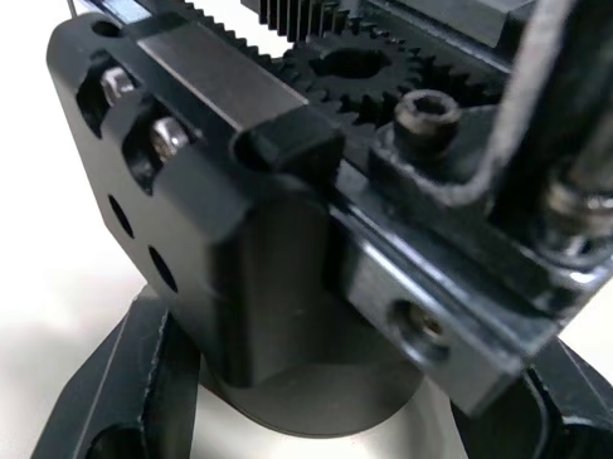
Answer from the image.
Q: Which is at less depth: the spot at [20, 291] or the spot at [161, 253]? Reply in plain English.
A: Pretty sure it's the spot at [161, 253].
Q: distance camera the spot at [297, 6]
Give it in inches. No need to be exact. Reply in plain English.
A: It's roughly 3 inches from the lens.
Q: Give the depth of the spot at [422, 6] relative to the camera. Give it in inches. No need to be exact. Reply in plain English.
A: Its depth is about 3 inches.
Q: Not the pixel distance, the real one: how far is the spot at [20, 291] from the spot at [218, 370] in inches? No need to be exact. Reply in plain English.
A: Roughly 3 inches.
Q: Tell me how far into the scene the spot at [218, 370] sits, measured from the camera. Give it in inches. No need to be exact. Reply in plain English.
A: Around 2 inches.
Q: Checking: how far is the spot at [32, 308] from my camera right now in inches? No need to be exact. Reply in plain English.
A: It's 4 inches away.
